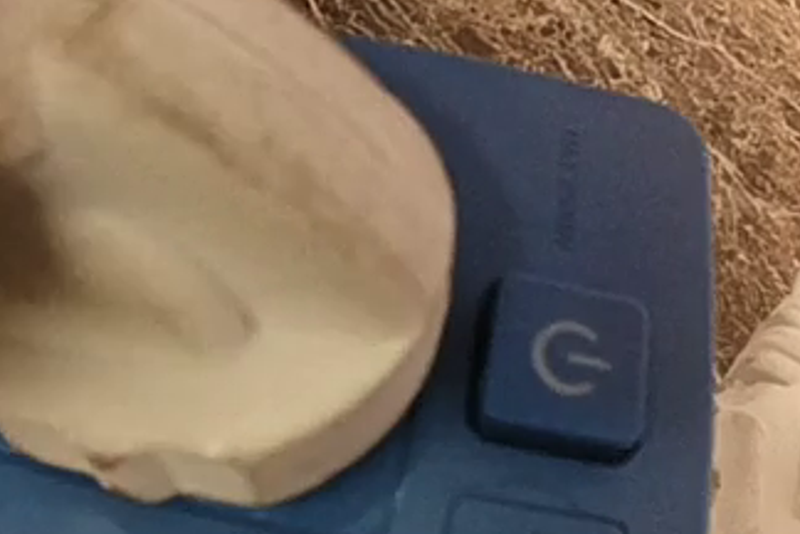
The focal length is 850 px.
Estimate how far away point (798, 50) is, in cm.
25.3
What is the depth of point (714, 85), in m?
0.242
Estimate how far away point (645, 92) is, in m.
0.238
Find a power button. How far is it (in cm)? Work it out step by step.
Pixel: (564, 374)
Endpoints: (552, 452), (584, 289)
Size in pixels = sqrt((584 - 552)^2 + (452 - 289)^2) = 166 px
Actual size ≈ 1.2 cm
Depth = focal length * actual size / size in pixels = 850 * 1.2 / 166 = 6.1 cm
